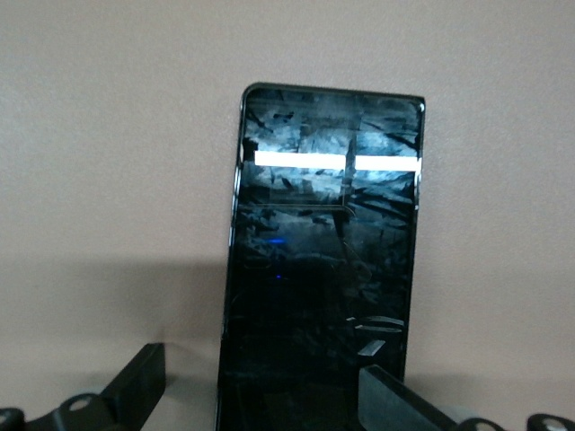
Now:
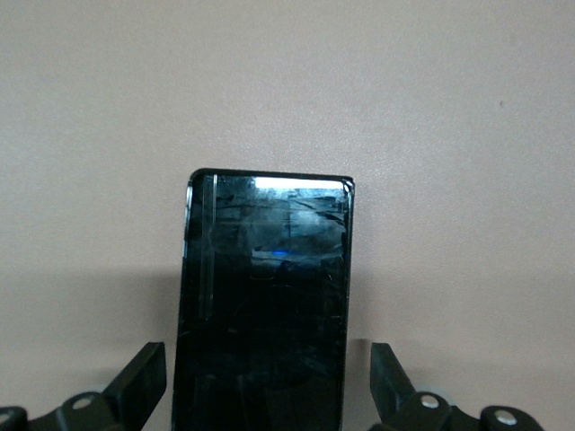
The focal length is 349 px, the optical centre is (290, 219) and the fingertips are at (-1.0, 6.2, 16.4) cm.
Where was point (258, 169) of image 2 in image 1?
[321, 85]
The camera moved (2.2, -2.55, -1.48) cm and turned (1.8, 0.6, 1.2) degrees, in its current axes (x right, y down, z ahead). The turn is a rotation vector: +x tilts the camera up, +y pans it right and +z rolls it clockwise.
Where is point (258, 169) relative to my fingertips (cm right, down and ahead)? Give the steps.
Match in image 1: (321, 85)
Lens distortion: small
With the camera's turn undone = (321, 85) rotated by (-1.8, -0.6, -1.2) degrees = (314, 97)
Parallax in y = 97 − 169 = -72 px
Pixels from centre = 97 − 219 = -122 px
Depth = (focal length × move down − pixels from centre × move ahead) ÷ parallax = (349 × (-2.55) − (-122) × (-1.48)) ÷ (-72) = (-889.95 − 180.56) ÷ (-72) = -1070.51 ÷ (-72) = 14.9 cm
Right of the camera = (x − centre x) × depth ÷ focal length = (258 − 290) × 14.9 ÷ 349 = -1.4 cm
Down from the camera = (y − centre y) × depth ÷ focal length = (169 − 219) × 14.9 ÷ 349 = -2.1 cm
Offset = (right, down, depth) − fingertips = (-1.4, -2.1, 14.9) − (-1.0, 6.2, 16.4) = (-0.4, -8.3, -1.5) cm
Would closing now pinch that exact spot? no
